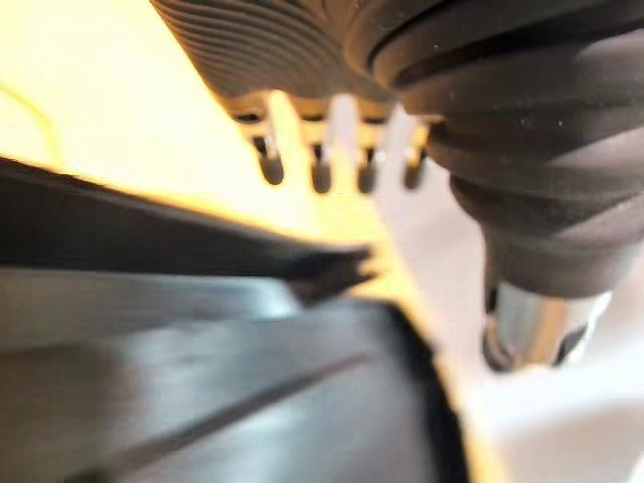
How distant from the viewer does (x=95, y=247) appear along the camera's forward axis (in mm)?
85

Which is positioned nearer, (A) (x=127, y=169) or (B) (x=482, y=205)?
(B) (x=482, y=205)

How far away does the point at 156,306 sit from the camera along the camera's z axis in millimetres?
94

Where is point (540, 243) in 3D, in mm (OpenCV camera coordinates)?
(43, -1, 62)

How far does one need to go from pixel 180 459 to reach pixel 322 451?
0.166ft

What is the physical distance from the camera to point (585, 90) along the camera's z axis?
3.8 centimetres

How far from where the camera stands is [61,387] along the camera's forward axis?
0.064 meters

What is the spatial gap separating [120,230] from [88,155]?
13.5cm

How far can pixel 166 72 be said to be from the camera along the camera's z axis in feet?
0.747

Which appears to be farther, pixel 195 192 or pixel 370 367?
pixel 195 192

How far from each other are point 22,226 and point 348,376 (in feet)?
0.374

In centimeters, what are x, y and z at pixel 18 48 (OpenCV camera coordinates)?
(-18.8, -12.1, 17.8)

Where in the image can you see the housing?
(230,392)

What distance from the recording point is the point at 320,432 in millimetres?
107

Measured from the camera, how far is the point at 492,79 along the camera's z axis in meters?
0.043

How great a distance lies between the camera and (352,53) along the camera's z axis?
0.065 metres

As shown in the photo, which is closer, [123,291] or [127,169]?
[123,291]

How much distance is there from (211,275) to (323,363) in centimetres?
5.7
